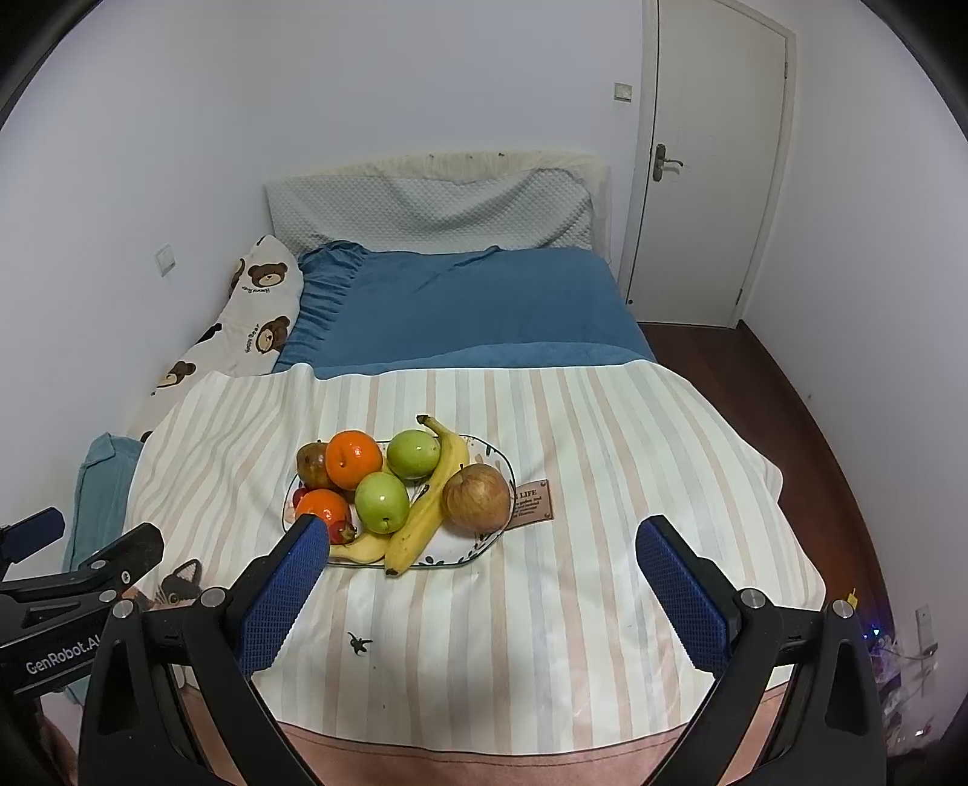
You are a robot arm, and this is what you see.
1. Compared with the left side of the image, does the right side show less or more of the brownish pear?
Less.
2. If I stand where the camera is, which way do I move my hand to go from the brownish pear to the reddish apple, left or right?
Right.
